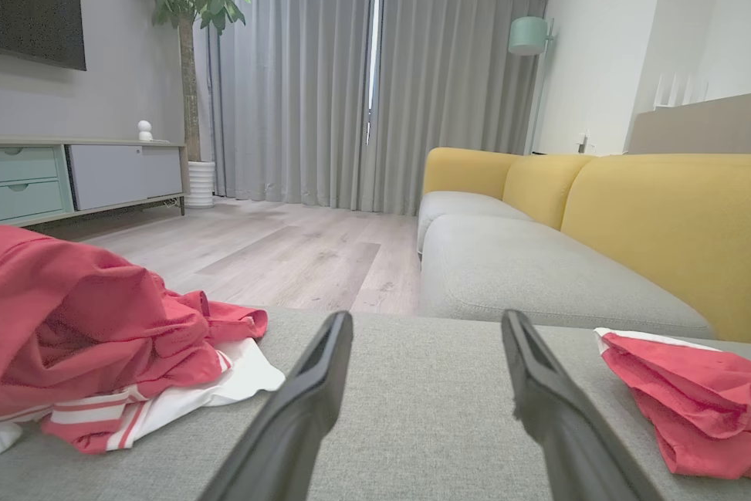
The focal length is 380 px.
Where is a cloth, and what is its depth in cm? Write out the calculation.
Location: (69, 328)
Opposite edges: (63, 438), (119, 256)
Size in pixels = √((119 - 63)² + (438 - 256)²) = 190 px
True size ≈ 12.6 cm
Distance from the camera = focal length · true size / size in pixels = 380 · 12.6 / 190 = 25.2 cm
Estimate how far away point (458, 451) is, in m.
0.27
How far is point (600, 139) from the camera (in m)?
2.06
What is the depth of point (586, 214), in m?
1.47
